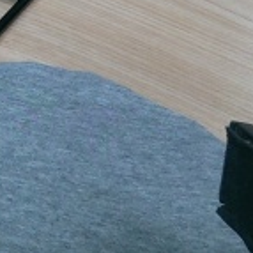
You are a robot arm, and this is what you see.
(1) How far off is the grey beanie at (87, 167) from the surface at (122, 225)? (Unit: millimeters) Roughly is fine.
Solution: 25 mm
(2) Ranking the surface at (130, 15) and the grey beanie at (87, 167) by distance from the camera, which comes out farther?
Options: the surface at (130, 15) | the grey beanie at (87, 167)
Solution: the surface at (130, 15)
(3) the depth at the surface at (77, 168)?
Options: 141 mm | 88 mm
Solution: 141 mm
(4) Along the viewing direction, how far away is the surface at (77, 165)?
Options: 142 mm | 289 mm | 70 mm | 589 mm
Solution: 142 mm
